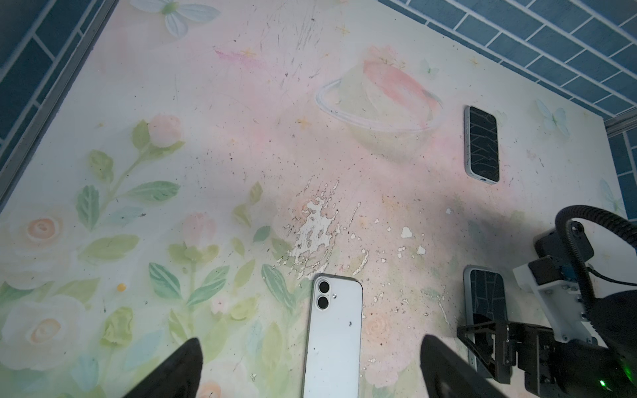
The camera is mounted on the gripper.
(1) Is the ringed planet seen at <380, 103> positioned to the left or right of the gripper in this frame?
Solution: I'd say right.
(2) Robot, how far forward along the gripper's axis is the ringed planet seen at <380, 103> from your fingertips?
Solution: I'd say 38.7 centimetres.
